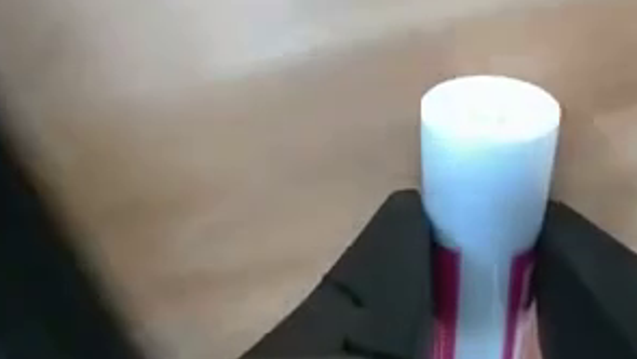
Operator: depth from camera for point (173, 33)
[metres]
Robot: About 0.114 metres
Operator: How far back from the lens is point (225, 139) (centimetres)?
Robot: About 12.2 centimetres
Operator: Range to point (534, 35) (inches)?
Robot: About 3.6 inches
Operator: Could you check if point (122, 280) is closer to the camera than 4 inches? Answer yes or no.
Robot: No
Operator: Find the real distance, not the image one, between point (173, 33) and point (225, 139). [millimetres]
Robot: About 20 millimetres
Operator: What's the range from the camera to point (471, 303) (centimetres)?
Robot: About 9.2 centimetres
